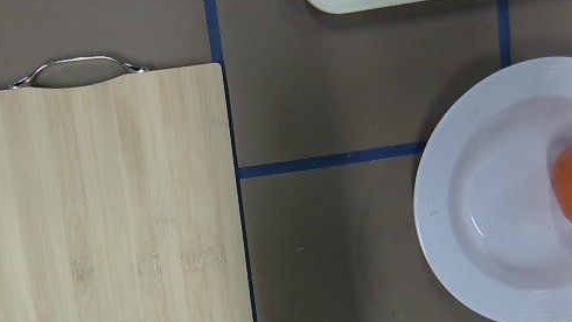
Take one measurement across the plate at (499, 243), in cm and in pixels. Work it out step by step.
Physical size: about 20.6 cm
Edges: (499, 71), (499, 321)
Size in pixels = 321 - 71 = 250 px
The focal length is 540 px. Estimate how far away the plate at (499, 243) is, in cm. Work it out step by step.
Depth = focal length * physical size / size in pixels = 540 * 20.6 / 250 = 44.5 cm
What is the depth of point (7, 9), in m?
0.45
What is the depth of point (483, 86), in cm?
42.6
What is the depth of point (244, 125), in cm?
46.5
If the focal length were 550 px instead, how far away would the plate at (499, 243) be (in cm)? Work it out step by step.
Depth = focal length * physical size / size in pixels = 550 * 20.6 / 250 = 45.3 cm
